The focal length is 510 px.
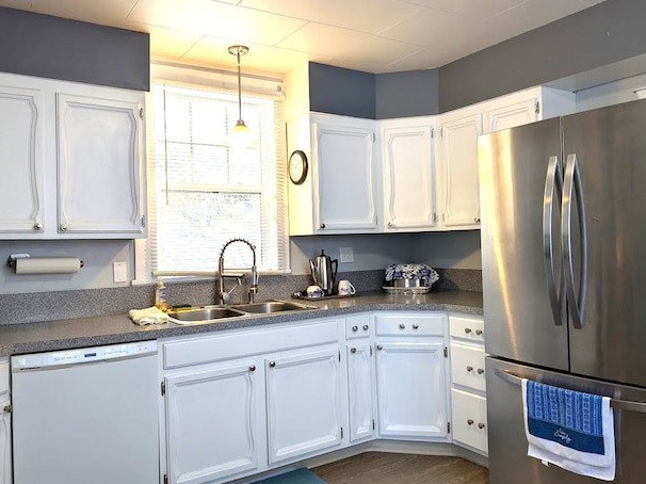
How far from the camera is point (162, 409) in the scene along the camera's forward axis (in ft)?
7.76

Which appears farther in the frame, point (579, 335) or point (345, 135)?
point (345, 135)

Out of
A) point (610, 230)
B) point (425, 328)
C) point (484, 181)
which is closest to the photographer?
point (610, 230)

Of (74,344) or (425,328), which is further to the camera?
(425,328)

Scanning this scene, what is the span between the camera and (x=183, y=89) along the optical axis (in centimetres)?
320

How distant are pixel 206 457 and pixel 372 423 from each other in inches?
39.2

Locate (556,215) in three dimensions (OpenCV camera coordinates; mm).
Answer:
(967, -108, 2115)

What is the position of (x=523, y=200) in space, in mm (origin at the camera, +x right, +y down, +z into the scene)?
(891, -182, 2269)

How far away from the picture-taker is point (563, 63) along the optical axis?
8.82ft

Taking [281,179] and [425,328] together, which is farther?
[281,179]

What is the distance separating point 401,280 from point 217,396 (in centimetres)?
151

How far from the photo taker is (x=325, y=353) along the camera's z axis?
2.83 meters

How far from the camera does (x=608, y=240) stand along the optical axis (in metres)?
1.96

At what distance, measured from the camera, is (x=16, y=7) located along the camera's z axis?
243cm

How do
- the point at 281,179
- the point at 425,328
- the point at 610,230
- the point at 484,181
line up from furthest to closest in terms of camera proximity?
the point at 281,179 > the point at 425,328 > the point at 484,181 > the point at 610,230

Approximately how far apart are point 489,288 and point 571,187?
620mm

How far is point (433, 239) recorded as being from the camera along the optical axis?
383 centimetres

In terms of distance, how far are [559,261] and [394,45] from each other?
1.64 m

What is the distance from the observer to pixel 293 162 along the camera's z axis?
339 cm

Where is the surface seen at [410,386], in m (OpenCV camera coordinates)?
(0.51, 0.84, 2.97)

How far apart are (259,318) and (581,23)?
222 centimetres

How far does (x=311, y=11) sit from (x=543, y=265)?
64.2 inches

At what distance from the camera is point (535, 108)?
279 centimetres
